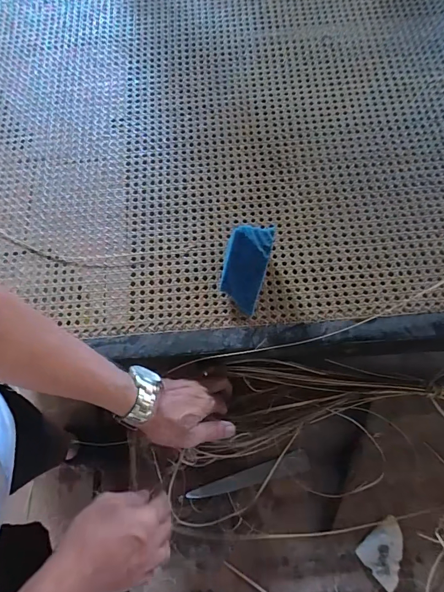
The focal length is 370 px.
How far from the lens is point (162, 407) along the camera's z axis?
43.7cm

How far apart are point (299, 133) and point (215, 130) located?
5.36 inches

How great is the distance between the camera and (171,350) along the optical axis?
1.580 ft

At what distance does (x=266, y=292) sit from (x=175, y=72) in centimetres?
44.3

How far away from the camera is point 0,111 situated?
0.64m

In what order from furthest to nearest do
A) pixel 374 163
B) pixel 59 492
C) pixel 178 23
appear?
pixel 59 492, pixel 178 23, pixel 374 163

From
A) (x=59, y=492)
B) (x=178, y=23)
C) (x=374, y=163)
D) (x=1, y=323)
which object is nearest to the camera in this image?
(x=1, y=323)

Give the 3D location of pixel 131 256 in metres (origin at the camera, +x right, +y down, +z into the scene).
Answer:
(-0.129, -0.056, 0.529)

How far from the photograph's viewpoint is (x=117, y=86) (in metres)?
0.65

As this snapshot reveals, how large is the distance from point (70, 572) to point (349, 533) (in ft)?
1.20

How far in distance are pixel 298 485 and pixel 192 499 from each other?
15.2 centimetres

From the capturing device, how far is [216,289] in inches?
19.92

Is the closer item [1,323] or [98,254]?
[1,323]

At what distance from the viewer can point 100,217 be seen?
0.55 m

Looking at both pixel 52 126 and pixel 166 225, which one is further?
pixel 52 126

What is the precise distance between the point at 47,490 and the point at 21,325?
99.8 centimetres

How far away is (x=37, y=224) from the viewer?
55.6cm

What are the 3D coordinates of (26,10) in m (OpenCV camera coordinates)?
(-0.379, -0.553, 0.718)

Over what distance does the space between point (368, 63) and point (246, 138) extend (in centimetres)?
26.5

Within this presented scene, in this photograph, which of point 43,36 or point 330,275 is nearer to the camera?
point 330,275

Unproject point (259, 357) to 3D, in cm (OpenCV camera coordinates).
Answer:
(5.1, 8.5, 51.3)

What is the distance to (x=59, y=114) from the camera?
0.64 metres

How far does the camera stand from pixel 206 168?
573 millimetres
